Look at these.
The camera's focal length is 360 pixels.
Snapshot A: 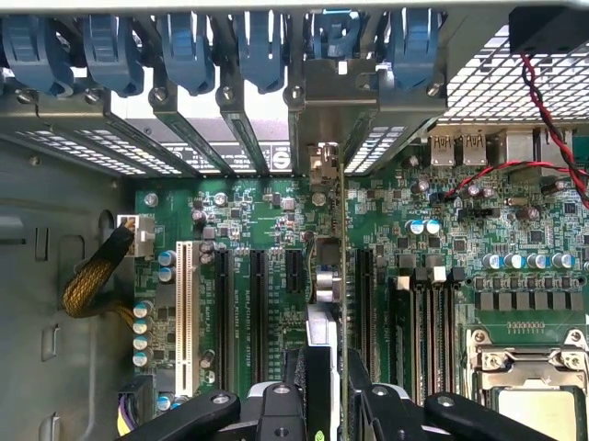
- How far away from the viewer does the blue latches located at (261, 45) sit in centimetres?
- About 9.3 cm
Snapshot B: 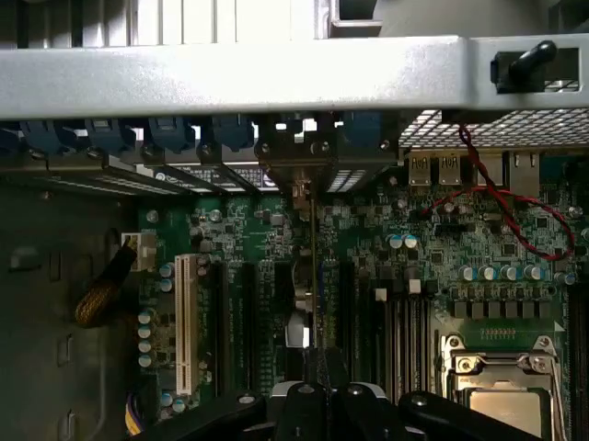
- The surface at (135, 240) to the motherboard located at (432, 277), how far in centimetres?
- About 18.4 cm
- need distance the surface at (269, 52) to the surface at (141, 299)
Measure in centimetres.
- About 20.3 cm
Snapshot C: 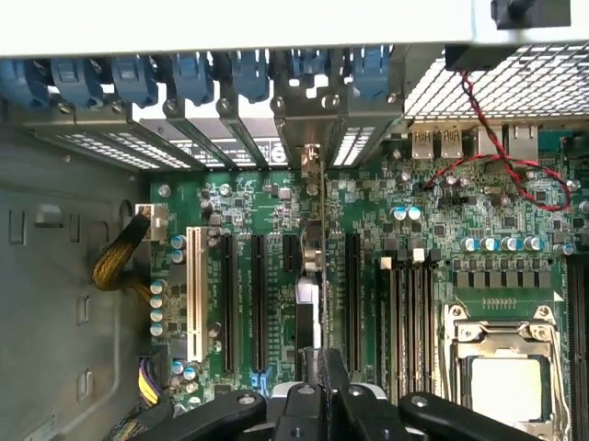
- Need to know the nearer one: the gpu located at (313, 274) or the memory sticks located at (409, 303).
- The gpu
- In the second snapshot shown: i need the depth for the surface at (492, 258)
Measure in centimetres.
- About 22.9 cm
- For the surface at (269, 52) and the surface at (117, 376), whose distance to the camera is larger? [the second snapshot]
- The surface at (117, 376)
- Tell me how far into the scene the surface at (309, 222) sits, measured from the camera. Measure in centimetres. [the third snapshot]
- About 18.5 cm
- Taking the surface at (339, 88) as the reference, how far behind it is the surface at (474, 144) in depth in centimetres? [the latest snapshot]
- About 8.5 cm
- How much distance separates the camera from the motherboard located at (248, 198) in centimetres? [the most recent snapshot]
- About 24.5 cm
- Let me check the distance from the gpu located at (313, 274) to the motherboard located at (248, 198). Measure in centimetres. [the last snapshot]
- About 8.8 cm
